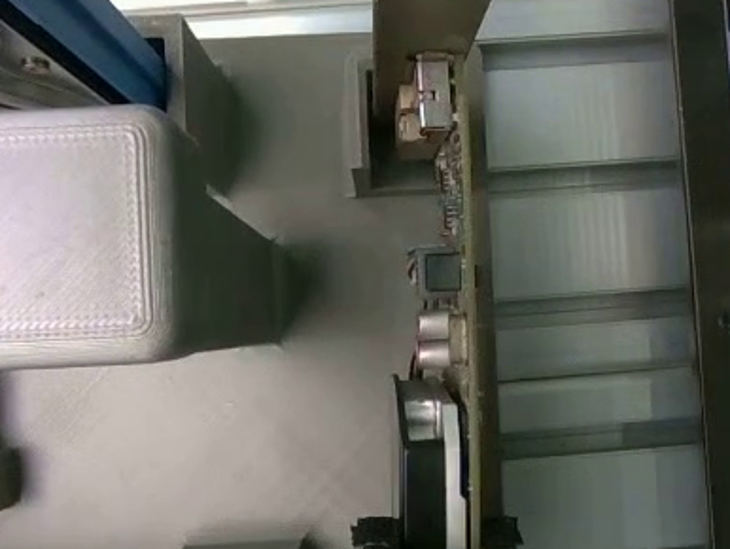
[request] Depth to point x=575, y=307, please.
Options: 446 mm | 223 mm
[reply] 223 mm
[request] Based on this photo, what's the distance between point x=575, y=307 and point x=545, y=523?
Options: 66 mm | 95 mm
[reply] 66 mm
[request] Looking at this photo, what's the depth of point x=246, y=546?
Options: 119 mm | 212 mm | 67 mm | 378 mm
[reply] 212 mm
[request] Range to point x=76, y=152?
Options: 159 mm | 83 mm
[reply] 83 mm
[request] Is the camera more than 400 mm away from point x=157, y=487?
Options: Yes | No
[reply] No
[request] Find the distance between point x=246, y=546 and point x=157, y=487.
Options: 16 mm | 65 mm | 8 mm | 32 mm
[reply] 32 mm
